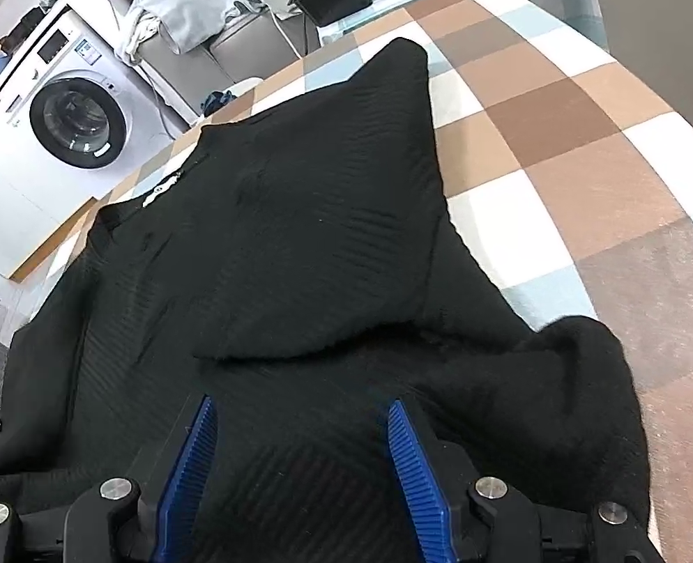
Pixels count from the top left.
### Could you work out the distance between the surface at (127, 495) and the surface at (484, 44) (cm)? A rough figure will do.
approx 41 centimeters

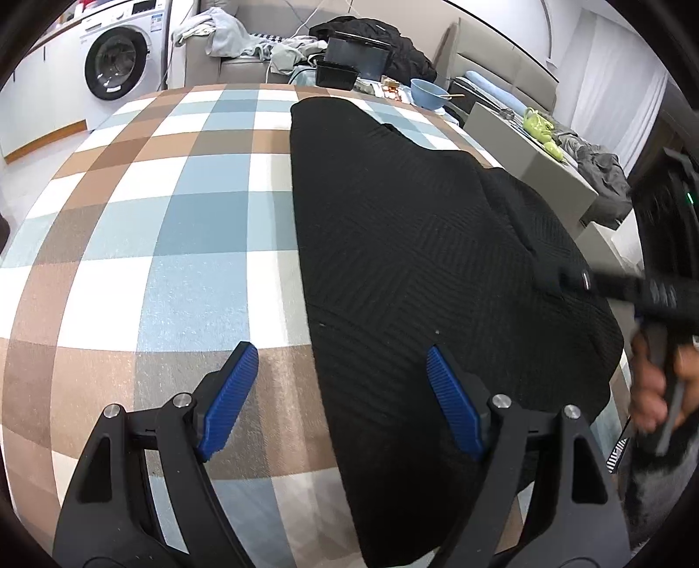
### Could you work out the distance between the surface at (389, 47) and the surface at (312, 149) (cm)? A rough figure will do.
approx 126 centimeters

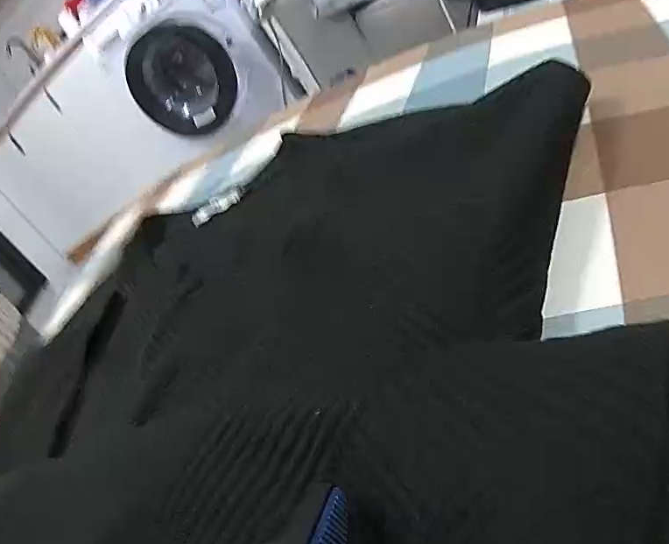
### Could you work out the distance between the surface at (458, 94) and the surface at (630, 208) (cm)? A rough figure will do.
approx 24 centimeters

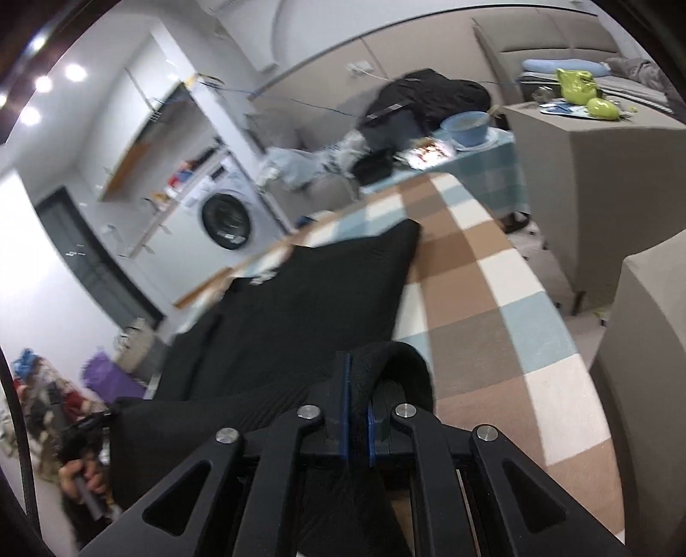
### Could you work out the distance between the surface at (579, 293) and the surface at (463, 206) (cm)? A rough figure will do.
approx 51 centimeters

